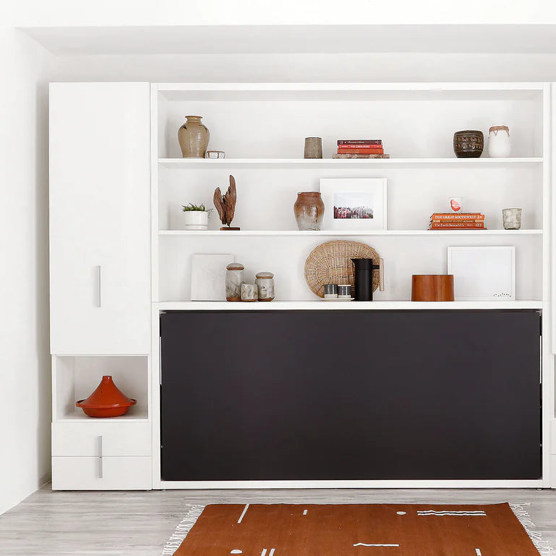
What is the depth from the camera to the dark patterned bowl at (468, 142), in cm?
364.8
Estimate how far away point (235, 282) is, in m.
3.689
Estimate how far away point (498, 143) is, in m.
3.662
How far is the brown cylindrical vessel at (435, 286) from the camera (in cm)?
360.2
